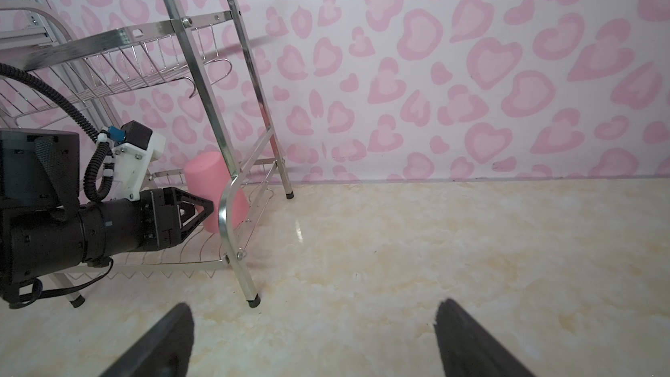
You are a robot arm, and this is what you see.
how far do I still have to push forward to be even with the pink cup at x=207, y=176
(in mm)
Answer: I'd say 283 mm.
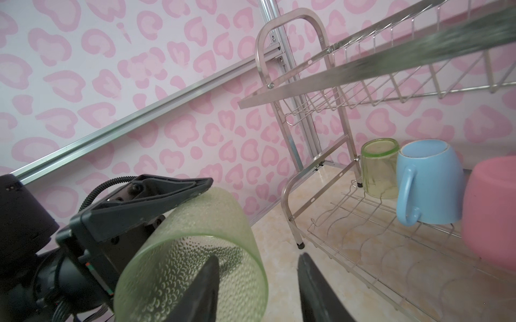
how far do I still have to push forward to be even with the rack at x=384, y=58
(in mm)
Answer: I'd say 48 mm.
